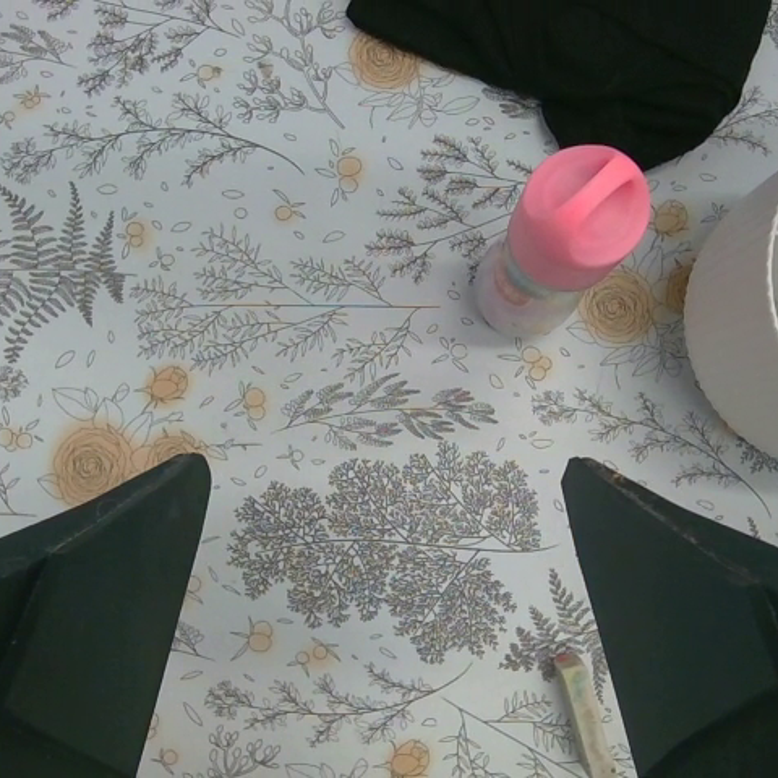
What distance along the pointing axis separates the jaws from the pink-capped bottle?
A. 7.4 inches
B. 3.4 inches
Answer: B
Must the end effector translate rightward to align with the pink-capped bottle?
A. Yes
B. No
Answer: A
